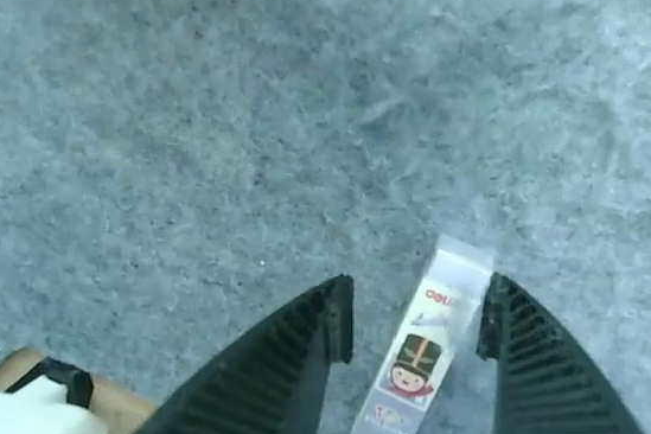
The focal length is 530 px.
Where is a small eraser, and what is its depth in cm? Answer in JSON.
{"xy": [451, 291], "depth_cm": 13.6}
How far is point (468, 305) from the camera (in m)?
0.14
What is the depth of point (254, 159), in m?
0.15
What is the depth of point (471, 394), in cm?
15.6
